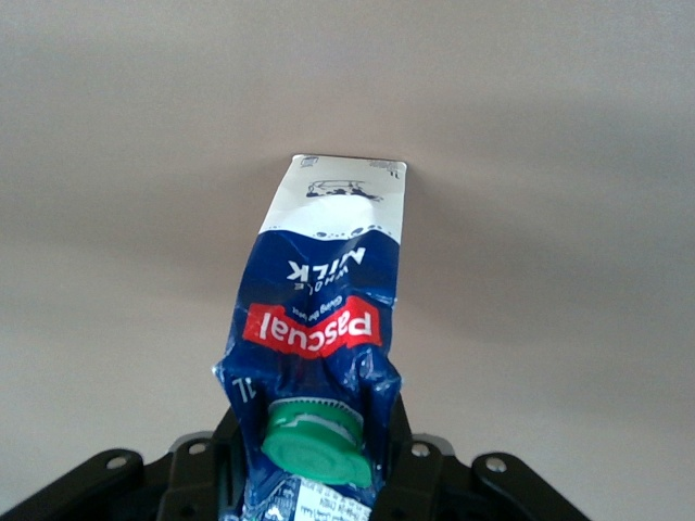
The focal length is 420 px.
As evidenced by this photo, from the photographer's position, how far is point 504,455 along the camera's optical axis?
0.109m

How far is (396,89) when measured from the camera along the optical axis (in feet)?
0.819

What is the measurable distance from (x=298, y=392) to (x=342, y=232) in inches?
2.81

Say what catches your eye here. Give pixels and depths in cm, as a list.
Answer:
- milk carton (325, 292): 15.3 cm

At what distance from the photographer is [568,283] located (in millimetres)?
302

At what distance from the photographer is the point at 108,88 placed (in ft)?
0.870

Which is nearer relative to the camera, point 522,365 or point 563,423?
point 522,365

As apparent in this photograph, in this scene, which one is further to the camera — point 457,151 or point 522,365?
point 522,365

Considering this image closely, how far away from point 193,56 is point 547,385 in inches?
14.19

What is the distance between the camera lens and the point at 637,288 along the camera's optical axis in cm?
29.8

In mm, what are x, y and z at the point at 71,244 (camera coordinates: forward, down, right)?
(328, -14, -220)

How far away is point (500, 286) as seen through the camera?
0.309m

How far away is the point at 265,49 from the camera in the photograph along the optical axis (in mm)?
246

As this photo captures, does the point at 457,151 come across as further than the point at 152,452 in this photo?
No

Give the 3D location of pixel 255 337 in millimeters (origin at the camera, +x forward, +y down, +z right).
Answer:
(136, 24, -31)

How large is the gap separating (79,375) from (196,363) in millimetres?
126

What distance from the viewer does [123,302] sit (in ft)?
1.155

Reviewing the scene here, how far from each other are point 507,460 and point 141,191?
0.288 metres
